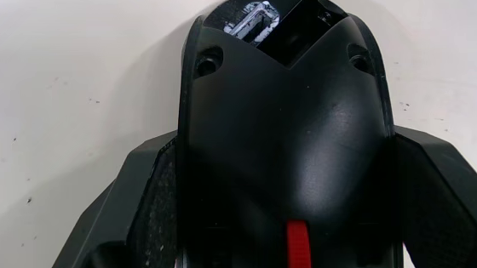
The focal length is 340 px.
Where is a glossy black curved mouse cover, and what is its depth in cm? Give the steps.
Position in the image: (286, 131)
Opposite edges: (178, 149), (386, 148)
Apparent size = sqrt((386 - 178)^2 + (149 - 148)^2) = 208 px
Physical size ≈ 5.2 cm
Distance = focal length * physical size / apparent size = 340 * 5.2 / 208 = 8.5 cm
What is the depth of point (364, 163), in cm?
8.2
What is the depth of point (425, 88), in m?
0.118
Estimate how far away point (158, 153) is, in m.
0.074
